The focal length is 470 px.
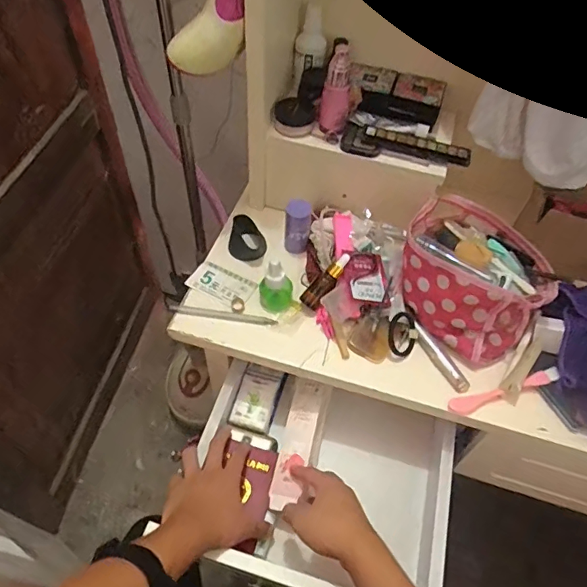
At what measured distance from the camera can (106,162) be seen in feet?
3.369

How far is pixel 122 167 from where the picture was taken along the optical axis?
1067 millimetres

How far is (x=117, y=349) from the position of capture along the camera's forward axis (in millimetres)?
1293

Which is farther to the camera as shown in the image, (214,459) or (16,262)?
(16,262)

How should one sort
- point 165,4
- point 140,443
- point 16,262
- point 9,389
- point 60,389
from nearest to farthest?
point 165,4 → point 16,262 → point 9,389 → point 60,389 → point 140,443

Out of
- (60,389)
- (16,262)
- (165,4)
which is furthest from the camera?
(60,389)

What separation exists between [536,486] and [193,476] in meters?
0.463

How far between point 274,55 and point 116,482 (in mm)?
1048

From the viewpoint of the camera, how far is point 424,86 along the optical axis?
0.645 meters

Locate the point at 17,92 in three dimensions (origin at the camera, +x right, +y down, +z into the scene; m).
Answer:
(-0.432, -0.314, 0.738)

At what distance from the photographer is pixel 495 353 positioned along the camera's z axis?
60.3 cm

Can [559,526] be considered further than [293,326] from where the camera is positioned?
Yes

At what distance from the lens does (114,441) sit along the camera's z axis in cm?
122.6

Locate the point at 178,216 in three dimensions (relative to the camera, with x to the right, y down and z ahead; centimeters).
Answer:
(-30.7, -20.4, 125.5)

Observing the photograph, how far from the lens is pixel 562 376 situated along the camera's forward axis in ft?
1.838

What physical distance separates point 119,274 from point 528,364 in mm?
981

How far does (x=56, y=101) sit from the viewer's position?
2.735 ft

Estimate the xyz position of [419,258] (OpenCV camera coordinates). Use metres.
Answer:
(0.151, -0.041, 0.566)

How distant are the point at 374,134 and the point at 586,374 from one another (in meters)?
0.394

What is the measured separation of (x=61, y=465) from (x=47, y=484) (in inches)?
1.78

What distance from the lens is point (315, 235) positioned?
672mm

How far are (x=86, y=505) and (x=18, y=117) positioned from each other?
2.908 ft

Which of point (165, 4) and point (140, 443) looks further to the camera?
point (140, 443)
